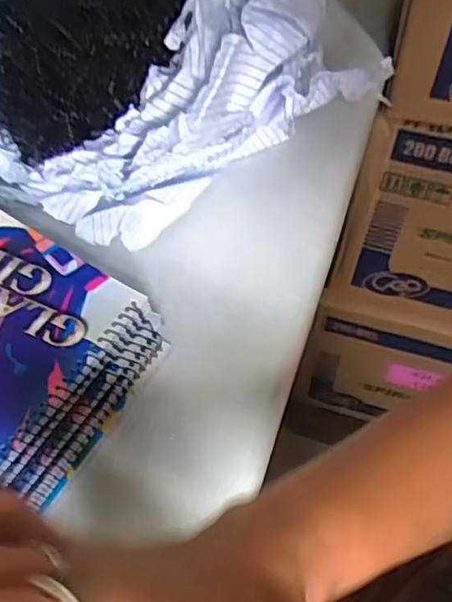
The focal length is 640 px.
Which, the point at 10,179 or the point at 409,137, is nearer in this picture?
the point at 10,179

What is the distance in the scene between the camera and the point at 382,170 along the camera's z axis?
0.692m

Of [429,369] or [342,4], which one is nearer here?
[342,4]

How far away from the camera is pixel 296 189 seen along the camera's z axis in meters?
0.505

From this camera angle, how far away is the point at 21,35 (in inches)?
19.18

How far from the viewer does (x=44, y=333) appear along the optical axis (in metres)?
0.370

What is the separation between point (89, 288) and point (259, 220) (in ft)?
0.509

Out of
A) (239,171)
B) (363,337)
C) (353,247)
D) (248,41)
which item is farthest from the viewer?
(363,337)

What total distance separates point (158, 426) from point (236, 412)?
0.051 meters

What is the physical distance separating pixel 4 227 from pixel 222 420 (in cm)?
18.3

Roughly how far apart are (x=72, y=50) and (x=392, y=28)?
0.949 ft

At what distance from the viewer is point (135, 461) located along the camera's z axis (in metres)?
0.380

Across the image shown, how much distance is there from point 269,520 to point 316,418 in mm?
972

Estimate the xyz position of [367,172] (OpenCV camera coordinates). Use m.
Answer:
(0.143, -0.123, 0.708)

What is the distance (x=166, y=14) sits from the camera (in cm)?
45.1

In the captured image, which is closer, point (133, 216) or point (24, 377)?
point (24, 377)

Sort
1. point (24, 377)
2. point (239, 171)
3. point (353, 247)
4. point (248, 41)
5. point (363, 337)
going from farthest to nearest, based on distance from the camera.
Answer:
point (363, 337), point (353, 247), point (239, 171), point (248, 41), point (24, 377)

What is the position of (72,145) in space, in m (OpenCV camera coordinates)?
(-0.107, -0.102, 0.469)

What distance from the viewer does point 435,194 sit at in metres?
0.695

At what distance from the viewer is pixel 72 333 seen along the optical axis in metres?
0.370

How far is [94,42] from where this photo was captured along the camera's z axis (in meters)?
0.462

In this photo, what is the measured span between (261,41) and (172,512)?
0.993ft

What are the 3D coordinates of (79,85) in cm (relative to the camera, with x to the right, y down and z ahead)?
(-10.2, -14.1, 47.6)
